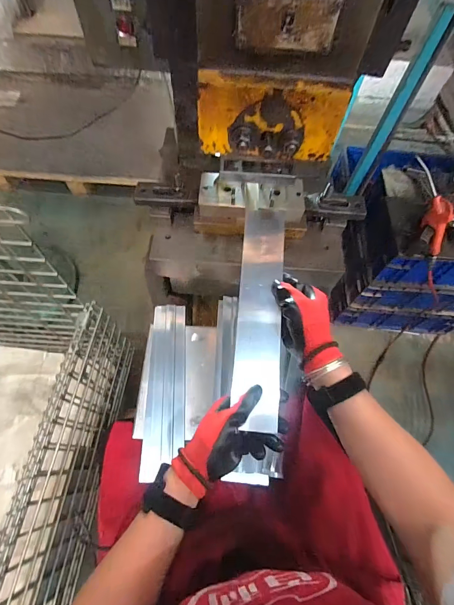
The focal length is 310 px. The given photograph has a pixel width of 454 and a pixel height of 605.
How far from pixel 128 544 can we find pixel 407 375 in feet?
3.66

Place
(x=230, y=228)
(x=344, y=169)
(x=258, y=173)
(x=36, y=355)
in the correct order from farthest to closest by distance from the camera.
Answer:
(x=344, y=169)
(x=36, y=355)
(x=230, y=228)
(x=258, y=173)

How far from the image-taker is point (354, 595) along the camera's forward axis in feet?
0.84

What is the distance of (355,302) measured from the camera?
1.10 m

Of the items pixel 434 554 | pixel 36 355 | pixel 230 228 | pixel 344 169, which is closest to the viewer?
pixel 434 554

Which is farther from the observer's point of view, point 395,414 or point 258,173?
point 395,414

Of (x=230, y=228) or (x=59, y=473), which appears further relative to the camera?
(x=59, y=473)

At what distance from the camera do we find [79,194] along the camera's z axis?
1.44 metres

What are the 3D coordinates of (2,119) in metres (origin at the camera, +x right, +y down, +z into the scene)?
(-1.150, -0.938, 1.606)

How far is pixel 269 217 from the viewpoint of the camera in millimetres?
482

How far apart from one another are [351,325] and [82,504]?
3.336 feet

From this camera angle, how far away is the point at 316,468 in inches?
19.98

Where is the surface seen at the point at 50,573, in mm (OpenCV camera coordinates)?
(-363, 557, 644)

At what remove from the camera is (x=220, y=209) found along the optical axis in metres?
0.56

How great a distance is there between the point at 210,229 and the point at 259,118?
23.1cm

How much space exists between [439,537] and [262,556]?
0.23m

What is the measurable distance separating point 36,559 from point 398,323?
1237 mm

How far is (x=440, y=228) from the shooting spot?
70.6 cm

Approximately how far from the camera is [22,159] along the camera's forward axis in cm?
134.4

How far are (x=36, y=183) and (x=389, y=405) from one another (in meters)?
1.71

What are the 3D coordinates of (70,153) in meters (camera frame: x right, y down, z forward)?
(-0.676, -0.647, 1.356)

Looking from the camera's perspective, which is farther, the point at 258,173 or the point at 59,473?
the point at 59,473

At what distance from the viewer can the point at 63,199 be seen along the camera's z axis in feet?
4.68
